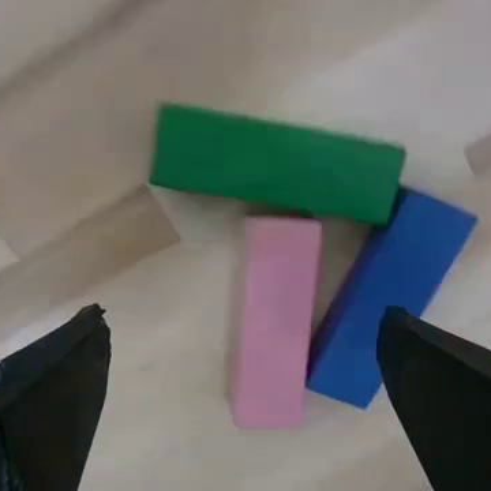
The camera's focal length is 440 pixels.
### If a tool sweeps the blue block at (409,251) leftward in the camera image, does the blue block at (409,251) get closer to the green block at (285,165)?
yes

### Always grabbing the rightmost remaining item in view, which of the green block at (285,165) or the blue block at (409,251) gets picked second?
the green block

